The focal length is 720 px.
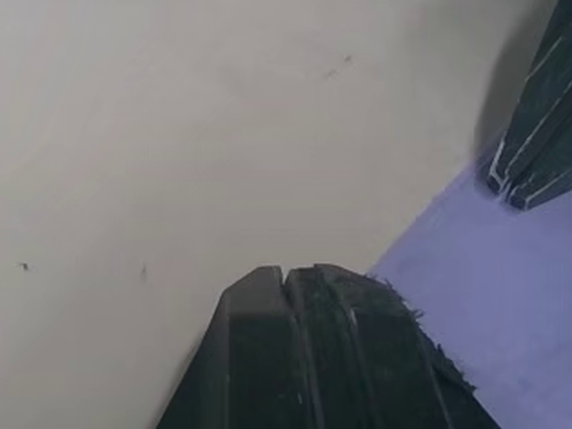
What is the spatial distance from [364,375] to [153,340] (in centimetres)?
4.3

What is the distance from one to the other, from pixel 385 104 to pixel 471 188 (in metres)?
0.023

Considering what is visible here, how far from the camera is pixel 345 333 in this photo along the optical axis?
0.070 metres

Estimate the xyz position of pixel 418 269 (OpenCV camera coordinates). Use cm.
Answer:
(2.0, 0.8, 10.9)

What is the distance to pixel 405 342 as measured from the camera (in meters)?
0.071

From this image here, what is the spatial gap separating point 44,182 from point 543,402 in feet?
0.267

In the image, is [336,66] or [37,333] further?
[336,66]

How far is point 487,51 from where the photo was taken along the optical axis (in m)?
0.143

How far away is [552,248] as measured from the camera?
11.2 centimetres

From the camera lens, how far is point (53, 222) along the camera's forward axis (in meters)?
0.110

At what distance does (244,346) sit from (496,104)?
0.084 meters

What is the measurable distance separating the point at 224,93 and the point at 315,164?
23 mm

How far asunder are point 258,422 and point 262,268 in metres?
0.031

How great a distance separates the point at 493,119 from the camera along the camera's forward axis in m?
0.131

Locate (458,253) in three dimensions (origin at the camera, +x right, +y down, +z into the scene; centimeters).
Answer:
(2.6, 0.6, 11.1)

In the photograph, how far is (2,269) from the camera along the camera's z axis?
0.104 metres

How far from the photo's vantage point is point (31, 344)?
98 millimetres

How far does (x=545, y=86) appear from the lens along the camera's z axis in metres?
0.117

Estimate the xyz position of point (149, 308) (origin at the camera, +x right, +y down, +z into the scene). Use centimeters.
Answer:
(-2.0, 1.4, 10.4)
